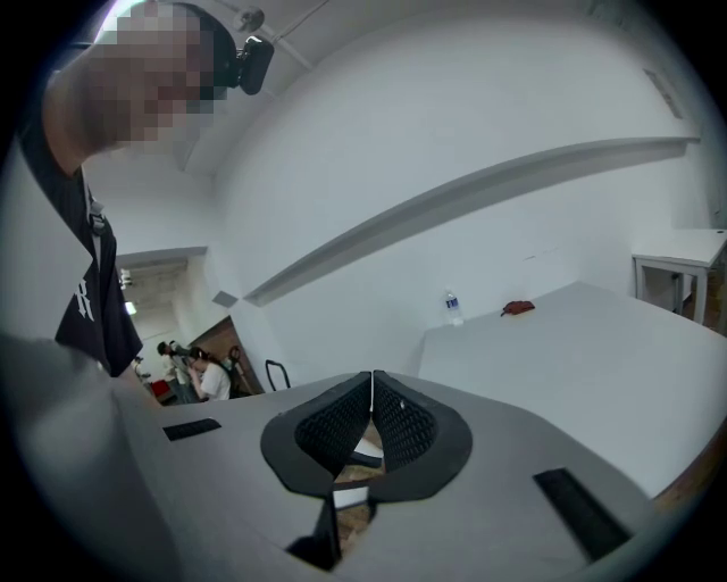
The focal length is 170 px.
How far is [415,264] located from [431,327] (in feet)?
1.193

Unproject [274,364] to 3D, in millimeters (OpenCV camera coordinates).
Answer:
(-639, 537, 1062)

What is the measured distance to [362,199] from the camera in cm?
74.0

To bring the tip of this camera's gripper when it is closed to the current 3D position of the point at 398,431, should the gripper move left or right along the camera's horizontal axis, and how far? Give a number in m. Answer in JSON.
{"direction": "right", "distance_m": 0.024}

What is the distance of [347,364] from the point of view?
1159mm

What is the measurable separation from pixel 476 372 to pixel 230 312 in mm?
1859

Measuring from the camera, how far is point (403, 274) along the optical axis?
88.4 cm

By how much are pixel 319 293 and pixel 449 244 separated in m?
0.812

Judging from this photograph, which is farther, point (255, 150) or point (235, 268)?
point (235, 268)

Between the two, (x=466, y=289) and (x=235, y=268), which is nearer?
(x=466, y=289)

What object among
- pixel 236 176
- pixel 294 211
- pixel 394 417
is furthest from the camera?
pixel 236 176

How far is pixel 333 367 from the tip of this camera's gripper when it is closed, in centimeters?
125.8

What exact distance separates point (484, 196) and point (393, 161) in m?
0.452

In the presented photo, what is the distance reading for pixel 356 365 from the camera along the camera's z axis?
113.5cm

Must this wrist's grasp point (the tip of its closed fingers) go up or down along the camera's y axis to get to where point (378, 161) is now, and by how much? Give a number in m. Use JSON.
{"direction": "up", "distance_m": 0.624}

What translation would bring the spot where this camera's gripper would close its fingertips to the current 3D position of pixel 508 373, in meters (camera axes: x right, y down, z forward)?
(0.425, 0.199, 0.280)

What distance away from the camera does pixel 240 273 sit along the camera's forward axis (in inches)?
47.63

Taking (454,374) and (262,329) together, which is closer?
(454,374)

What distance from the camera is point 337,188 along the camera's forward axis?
77.3cm

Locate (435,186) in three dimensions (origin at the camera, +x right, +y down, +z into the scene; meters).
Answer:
(0.287, -0.413, 0.618)

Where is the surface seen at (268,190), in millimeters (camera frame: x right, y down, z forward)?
(-636, -638, 951)

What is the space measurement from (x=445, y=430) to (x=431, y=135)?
0.916m

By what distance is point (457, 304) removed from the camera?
825mm

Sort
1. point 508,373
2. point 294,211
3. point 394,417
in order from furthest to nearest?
point 294,211 > point 508,373 > point 394,417

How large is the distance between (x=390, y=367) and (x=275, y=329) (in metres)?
0.993

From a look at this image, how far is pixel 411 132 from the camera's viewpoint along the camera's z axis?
59.6 centimetres

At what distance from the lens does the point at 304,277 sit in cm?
110.3
